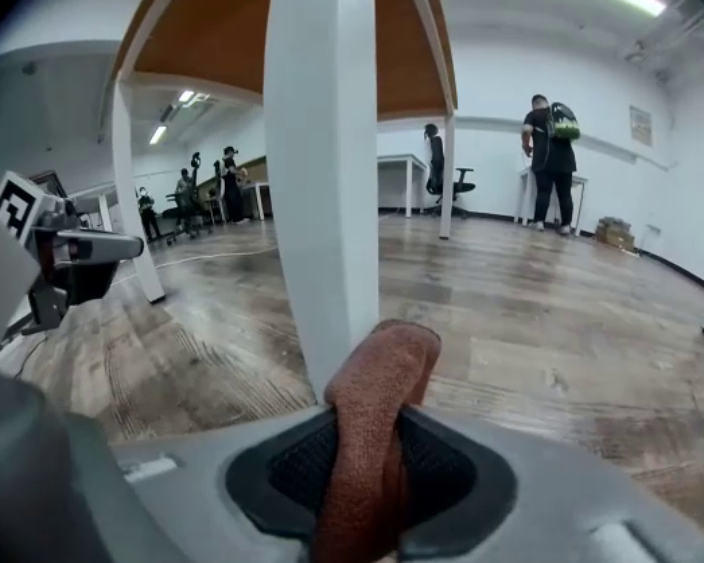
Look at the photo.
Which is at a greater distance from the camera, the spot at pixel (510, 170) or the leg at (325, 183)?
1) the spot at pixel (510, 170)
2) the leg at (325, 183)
1)
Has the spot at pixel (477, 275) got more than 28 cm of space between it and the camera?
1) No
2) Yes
2)
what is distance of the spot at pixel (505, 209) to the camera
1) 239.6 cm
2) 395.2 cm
1)
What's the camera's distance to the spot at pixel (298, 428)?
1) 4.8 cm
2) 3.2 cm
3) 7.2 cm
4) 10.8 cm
3)
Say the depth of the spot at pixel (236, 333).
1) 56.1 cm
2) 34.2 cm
2)
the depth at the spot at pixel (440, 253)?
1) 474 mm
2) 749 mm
2)
